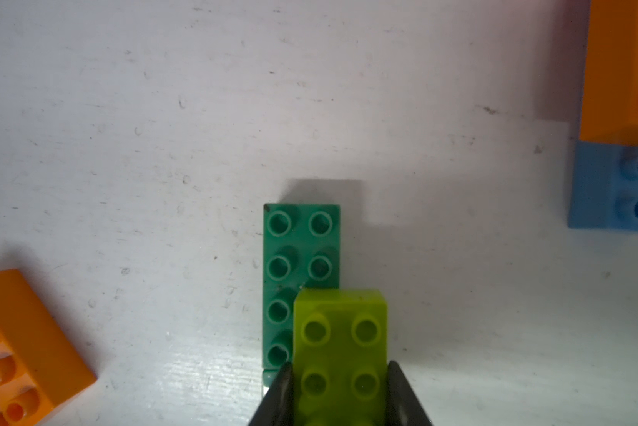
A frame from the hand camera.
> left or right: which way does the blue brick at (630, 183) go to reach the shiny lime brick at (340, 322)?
left
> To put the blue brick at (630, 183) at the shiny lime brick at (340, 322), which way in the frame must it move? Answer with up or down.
down
